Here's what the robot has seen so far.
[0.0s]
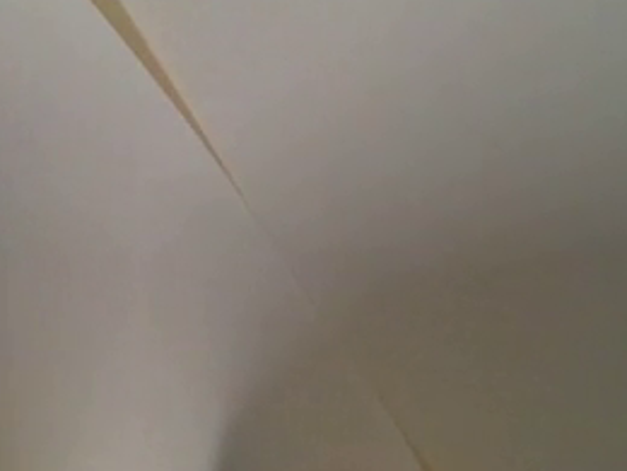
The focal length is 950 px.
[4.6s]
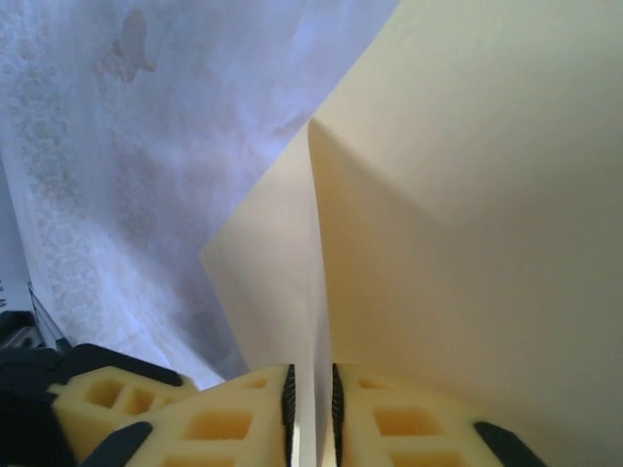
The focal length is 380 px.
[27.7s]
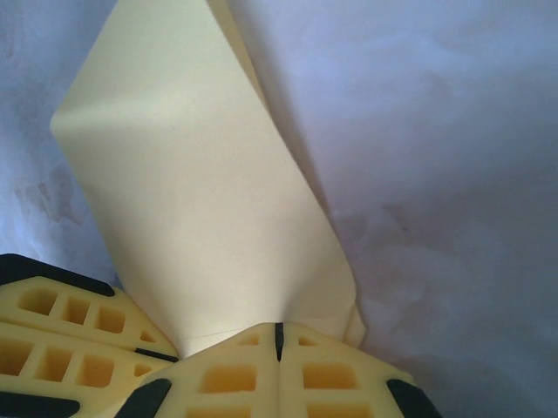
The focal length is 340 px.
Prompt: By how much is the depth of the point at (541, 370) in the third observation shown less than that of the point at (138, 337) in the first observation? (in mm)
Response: 36

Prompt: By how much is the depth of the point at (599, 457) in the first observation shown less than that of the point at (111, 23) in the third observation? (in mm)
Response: 37

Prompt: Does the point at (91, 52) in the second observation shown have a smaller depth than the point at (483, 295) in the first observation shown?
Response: no

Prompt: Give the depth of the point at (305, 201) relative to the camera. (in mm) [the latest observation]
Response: 83

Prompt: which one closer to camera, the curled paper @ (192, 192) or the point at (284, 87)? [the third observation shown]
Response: point at (284, 87)

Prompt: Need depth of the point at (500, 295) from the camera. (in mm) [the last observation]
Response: 63

